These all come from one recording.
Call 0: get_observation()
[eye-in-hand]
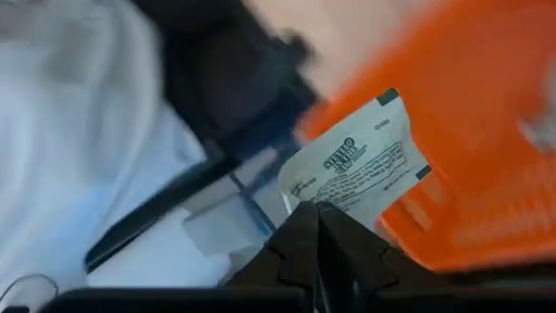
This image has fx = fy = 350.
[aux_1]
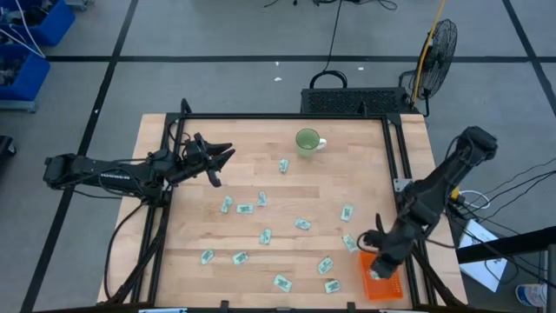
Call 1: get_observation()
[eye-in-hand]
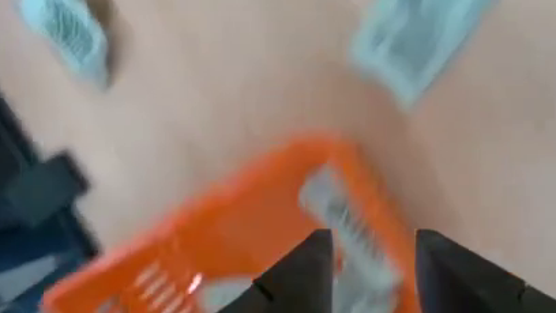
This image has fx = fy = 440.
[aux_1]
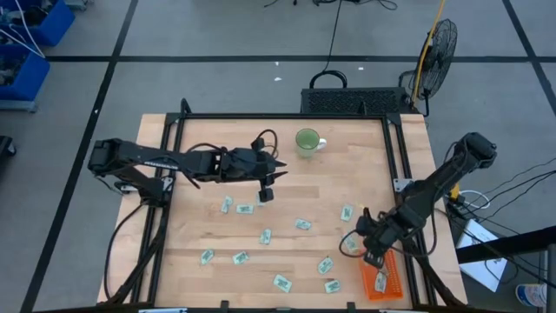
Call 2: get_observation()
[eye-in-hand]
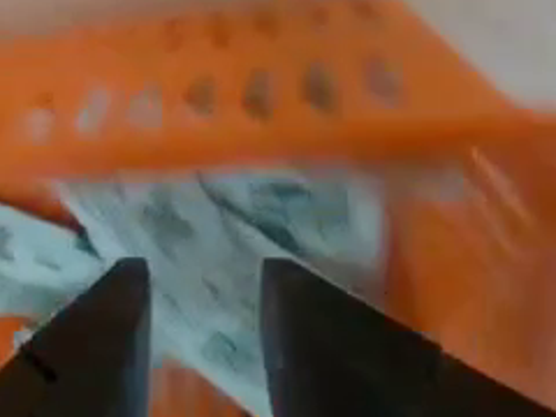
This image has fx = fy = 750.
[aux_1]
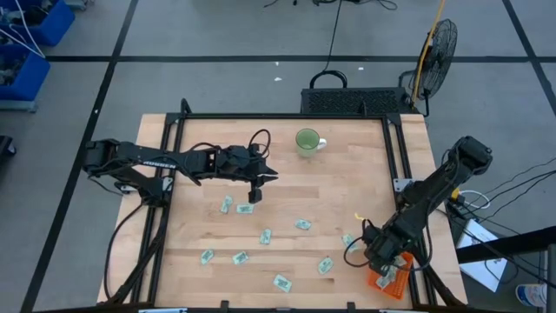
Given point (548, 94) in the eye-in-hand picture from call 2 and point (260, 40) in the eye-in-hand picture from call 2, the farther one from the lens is point (548, 94) in the eye-in-hand picture from call 2.
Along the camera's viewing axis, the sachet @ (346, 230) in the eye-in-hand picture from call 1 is 189 mm out.
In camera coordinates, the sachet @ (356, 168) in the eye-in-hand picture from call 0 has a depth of 115 mm.
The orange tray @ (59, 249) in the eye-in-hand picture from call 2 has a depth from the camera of 152 mm.
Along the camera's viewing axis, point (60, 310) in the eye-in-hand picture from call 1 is 192 mm out.
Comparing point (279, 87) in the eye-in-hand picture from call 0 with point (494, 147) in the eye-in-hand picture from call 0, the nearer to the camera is point (494, 147) in the eye-in-hand picture from call 0.
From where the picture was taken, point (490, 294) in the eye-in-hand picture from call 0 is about 35 mm away.
